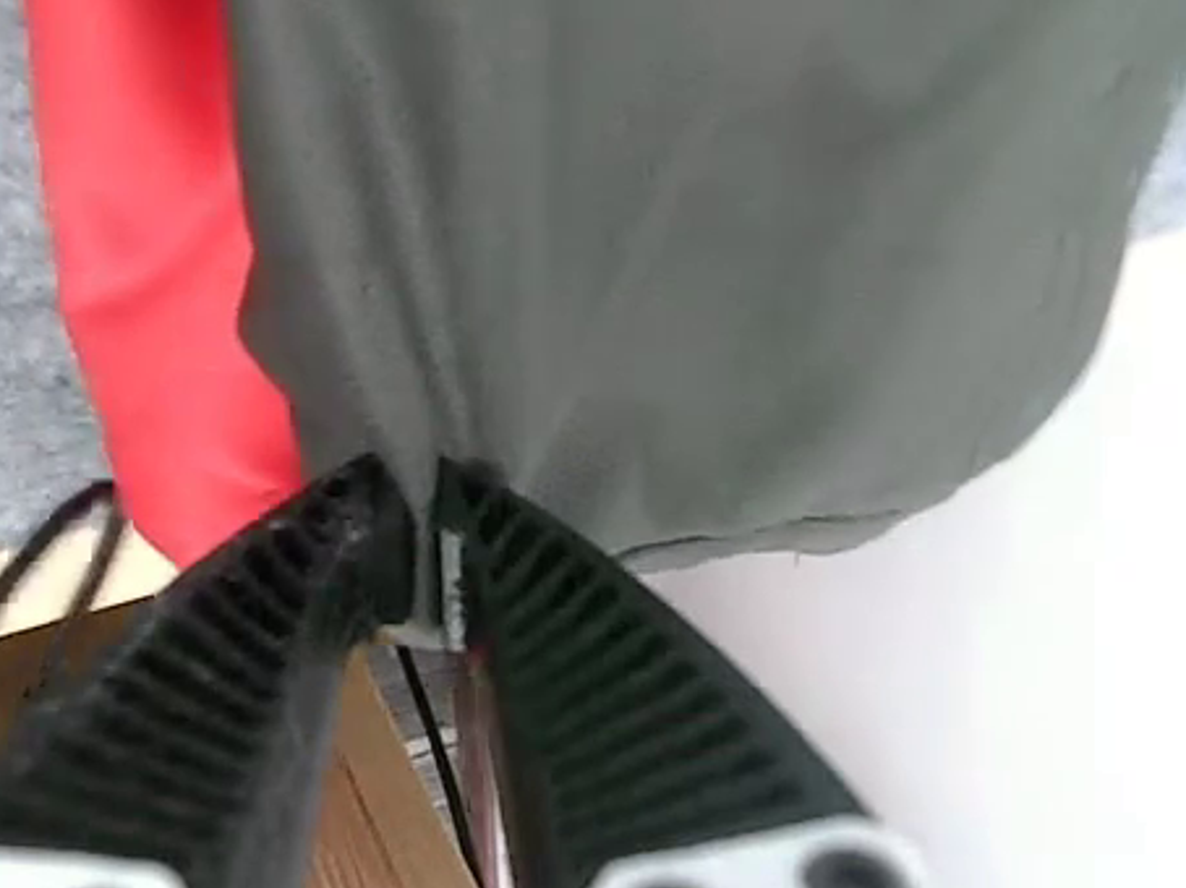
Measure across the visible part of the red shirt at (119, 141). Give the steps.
True span ≈ 2.6 cm
Edge pixels: (37, 150), (232, 130)
Span in the image = sqrt((232 - 37)^2 + (150 - 130)^2) = 196 px
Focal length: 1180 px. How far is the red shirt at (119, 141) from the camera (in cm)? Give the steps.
Distance = focal length * true span / span in the image = 1180 * 2.6 / 196 = 15.7 cm
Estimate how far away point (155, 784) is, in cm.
8.7
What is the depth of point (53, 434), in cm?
17.3
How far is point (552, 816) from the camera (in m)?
0.09
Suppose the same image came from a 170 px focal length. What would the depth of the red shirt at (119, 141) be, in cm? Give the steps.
Distance = focal length * true span / span in the image = 170 * 2.6 / 196 = 2.3 cm
